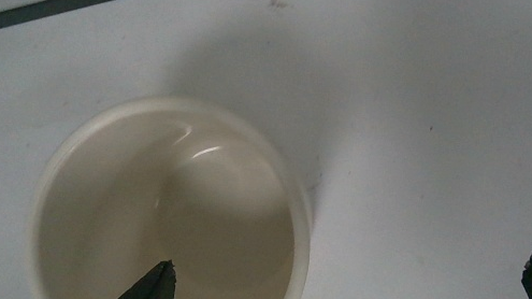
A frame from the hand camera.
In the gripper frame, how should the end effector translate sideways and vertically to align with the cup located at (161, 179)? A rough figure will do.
Shift 8 cm left and 4 cm down.
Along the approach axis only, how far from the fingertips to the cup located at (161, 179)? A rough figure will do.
11 cm or so.
